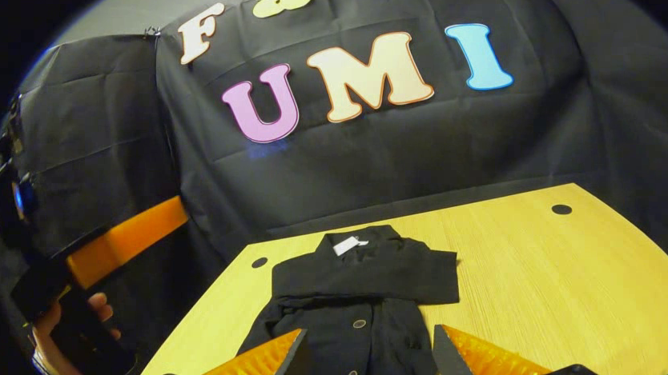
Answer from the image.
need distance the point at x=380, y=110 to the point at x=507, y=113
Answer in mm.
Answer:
Roughly 419 mm
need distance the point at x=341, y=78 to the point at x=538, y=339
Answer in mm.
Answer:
Roughly 905 mm
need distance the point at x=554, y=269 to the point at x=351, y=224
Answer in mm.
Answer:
Roughly 718 mm
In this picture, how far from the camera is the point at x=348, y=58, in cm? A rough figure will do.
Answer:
Roughly 79 cm
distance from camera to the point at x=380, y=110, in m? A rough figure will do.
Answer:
Roughly 0.82 m
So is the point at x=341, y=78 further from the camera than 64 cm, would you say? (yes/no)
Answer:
Yes
